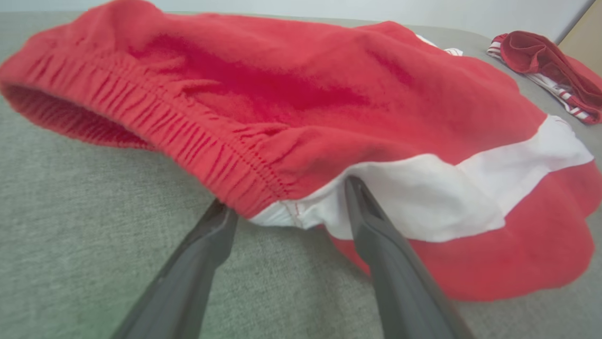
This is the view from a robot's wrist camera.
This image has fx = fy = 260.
the spot at 571,163 distance from the spot at 541,0 (m) = 1.01
the spot at 472,100 ↔ the spot at 104,38 distance (m) = 0.18
the spot at 392,63 camera distance (m) = 0.14
nearest pick (the spot at 104,38, the spot at 571,163) = spot at 104,38
depth at the spot at 126,57 (m) = 0.09
the spot at 126,57 to the spot at 530,23 straight line (m) = 1.22
